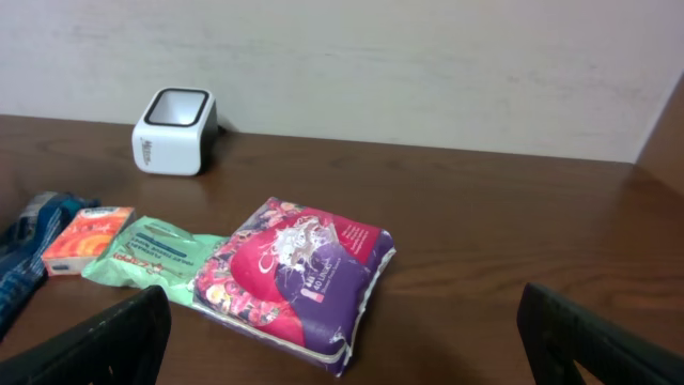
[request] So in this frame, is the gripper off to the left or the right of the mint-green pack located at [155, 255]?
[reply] right
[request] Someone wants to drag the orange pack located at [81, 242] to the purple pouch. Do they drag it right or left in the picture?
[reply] right
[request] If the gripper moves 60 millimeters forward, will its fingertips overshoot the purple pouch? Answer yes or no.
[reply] No.
